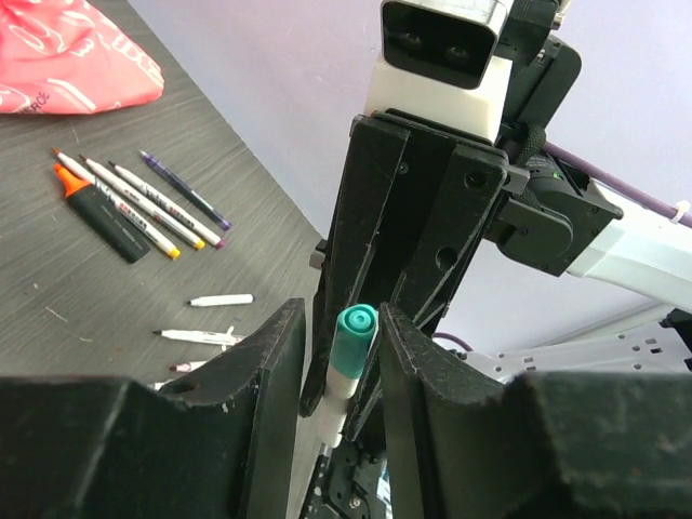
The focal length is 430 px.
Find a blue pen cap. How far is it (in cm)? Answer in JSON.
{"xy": [357, 323], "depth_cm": 12.9}
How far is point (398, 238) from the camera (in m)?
0.188
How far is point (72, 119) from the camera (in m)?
0.391
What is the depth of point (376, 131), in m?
0.167
